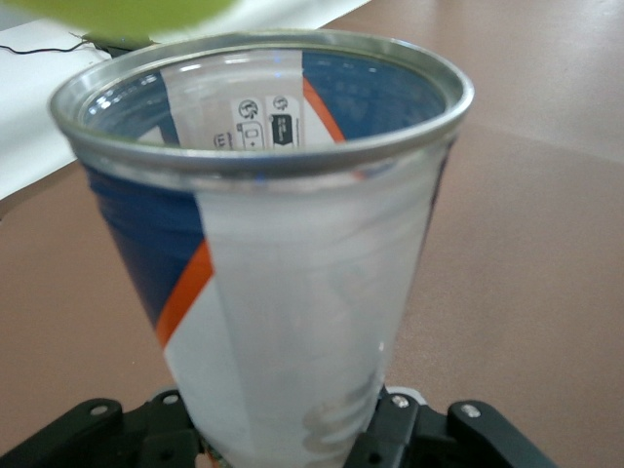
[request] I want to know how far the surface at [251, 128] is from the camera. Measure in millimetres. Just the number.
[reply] 132
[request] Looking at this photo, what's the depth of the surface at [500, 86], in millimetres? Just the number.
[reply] 486
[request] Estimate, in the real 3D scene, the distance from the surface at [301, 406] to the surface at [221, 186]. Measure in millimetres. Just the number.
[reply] 55
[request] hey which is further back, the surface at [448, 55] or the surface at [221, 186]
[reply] surface at [448, 55]
